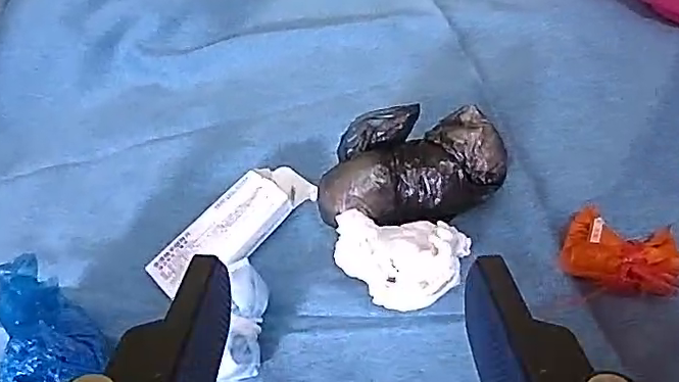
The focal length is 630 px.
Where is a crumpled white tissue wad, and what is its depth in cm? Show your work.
Location: (399, 253)
Edge pixels: (393, 310), (405, 223)
Apparent span = √((405 − 393)² + (310 − 223)²) = 88 px
Actual span ≈ 4.8 cm
Depth = focal length × actual span / apparent span = 630 × 4.8 / 88 = 34.4 cm
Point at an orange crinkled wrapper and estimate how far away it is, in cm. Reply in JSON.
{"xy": [623, 253], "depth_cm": 31.1}
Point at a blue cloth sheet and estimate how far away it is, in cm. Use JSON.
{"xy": [158, 63], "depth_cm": 62.2}
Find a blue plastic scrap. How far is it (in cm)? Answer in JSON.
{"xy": [40, 325], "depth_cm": 30.3}
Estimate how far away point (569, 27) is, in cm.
52.3
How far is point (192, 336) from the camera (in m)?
0.094
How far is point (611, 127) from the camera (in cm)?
41.3
